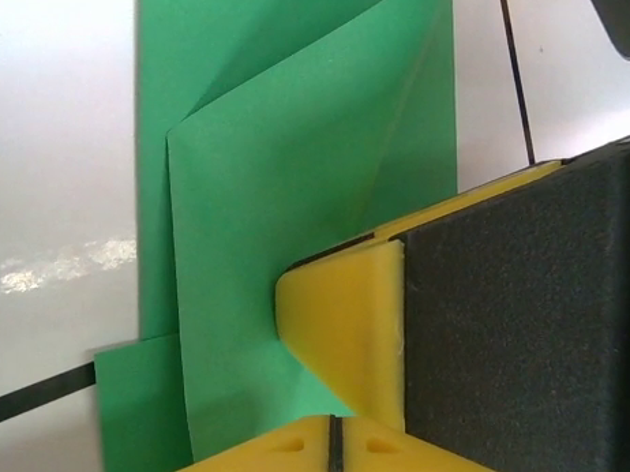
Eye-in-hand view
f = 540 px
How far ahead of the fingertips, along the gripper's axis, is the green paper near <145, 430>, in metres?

0.006 m

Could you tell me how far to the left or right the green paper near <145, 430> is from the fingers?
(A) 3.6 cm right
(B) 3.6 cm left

B

